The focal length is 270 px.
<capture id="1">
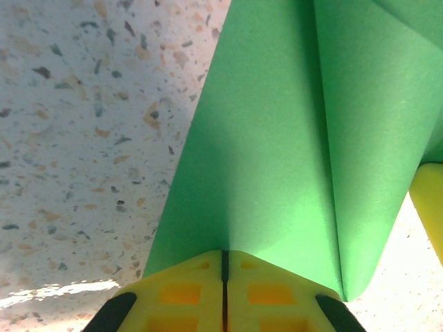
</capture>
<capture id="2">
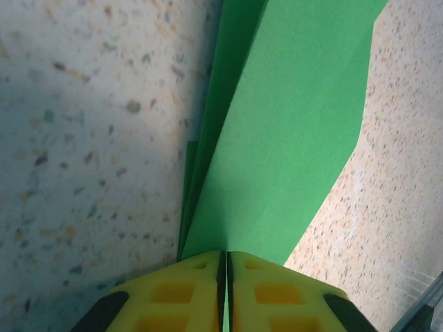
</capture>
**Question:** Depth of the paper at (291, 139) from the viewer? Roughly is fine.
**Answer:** 10 centimeters.

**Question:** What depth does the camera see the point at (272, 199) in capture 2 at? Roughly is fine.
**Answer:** 10 centimeters.

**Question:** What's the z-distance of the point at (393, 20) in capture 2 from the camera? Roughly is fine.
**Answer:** 15 centimeters.

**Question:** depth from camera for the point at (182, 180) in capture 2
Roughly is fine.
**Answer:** 8 centimeters.

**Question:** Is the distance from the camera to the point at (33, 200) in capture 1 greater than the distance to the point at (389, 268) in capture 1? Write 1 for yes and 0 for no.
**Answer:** 0

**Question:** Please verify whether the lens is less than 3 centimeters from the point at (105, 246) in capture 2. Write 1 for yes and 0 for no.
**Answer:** 0

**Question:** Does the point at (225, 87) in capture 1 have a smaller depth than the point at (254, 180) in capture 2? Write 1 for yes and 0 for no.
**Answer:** 1

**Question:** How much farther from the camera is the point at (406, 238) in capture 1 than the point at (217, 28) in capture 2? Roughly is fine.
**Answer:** 6 centimeters.

